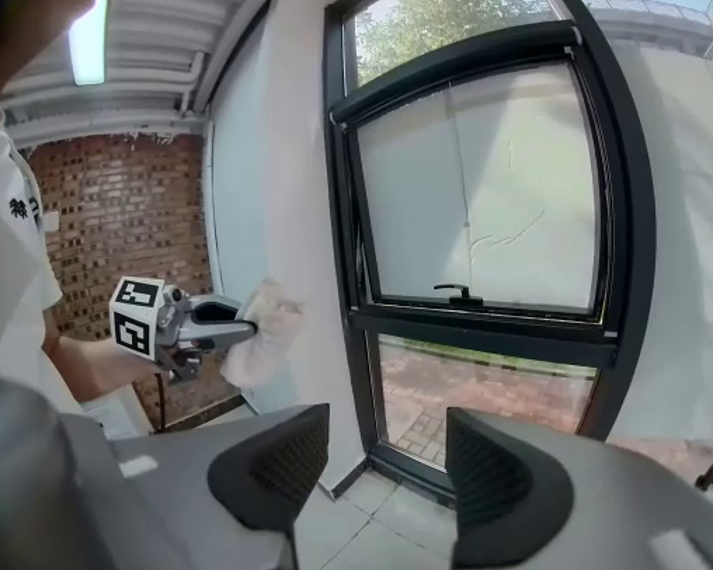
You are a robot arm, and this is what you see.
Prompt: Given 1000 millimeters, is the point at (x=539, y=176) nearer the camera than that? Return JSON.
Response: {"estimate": true}

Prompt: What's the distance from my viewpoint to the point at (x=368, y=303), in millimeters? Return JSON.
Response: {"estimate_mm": 842}

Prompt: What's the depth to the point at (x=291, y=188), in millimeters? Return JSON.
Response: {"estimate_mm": 681}

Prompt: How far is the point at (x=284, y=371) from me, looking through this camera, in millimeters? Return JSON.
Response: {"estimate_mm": 712}

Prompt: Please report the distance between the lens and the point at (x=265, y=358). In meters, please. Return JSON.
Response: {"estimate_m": 0.289}

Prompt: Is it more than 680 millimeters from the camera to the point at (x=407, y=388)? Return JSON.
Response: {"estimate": true}

